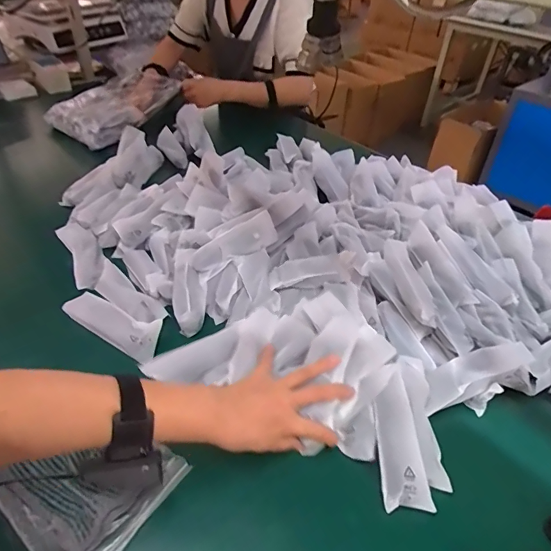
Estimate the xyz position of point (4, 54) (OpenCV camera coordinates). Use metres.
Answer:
(-0.844, -0.689, 1.319)

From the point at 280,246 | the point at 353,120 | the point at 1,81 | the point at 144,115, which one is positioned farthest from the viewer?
the point at 353,120

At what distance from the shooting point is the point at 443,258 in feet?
2.16

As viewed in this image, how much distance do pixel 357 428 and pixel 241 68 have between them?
110.3 cm

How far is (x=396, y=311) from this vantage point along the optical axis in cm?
60.0

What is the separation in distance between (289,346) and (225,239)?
21.5 cm

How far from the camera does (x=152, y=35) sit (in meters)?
1.56

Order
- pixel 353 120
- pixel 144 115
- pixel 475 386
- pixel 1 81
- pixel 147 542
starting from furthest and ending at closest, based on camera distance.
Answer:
pixel 353 120 > pixel 1 81 > pixel 144 115 > pixel 475 386 > pixel 147 542

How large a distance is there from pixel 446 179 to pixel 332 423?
593mm

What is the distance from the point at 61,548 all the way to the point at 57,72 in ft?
4.62

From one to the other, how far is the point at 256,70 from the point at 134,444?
3.498 feet

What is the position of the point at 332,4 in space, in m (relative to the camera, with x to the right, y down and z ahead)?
(0.056, -0.265, 0.416)

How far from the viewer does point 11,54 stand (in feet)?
4.38

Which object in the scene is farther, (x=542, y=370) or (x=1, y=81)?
(x=1, y=81)

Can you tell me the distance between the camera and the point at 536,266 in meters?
0.68

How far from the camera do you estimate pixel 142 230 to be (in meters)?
0.73

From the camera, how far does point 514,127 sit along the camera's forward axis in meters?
1.89

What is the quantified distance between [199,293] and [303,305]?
156 millimetres

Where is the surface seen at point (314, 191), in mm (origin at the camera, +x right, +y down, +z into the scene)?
(84, -180, 904)

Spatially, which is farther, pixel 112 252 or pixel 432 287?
pixel 112 252

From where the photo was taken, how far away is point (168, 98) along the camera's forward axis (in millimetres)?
1125

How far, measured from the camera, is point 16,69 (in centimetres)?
127.7

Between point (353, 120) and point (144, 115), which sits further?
point (353, 120)
